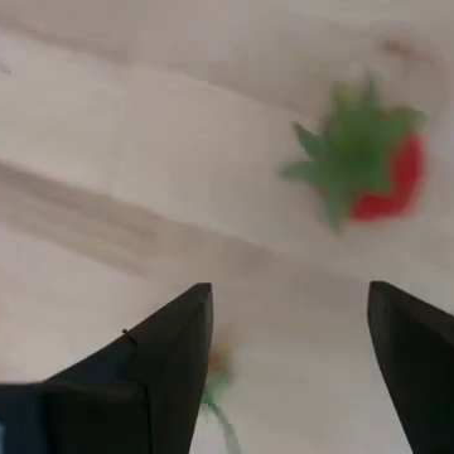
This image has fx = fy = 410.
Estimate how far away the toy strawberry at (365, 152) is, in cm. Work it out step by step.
Physical size ~ 3.7 cm
Edges: (322, 194), (410, 109)
Size in pixels = sqrt((410 - 322)**2 + (194 - 109)**2) = 122 px
Depth = focal length * physical size / size in pixels = 410 * 3.7 / 122 = 12.4 cm
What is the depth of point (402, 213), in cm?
13.4
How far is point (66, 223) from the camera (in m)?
0.151
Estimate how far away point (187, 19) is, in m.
0.123
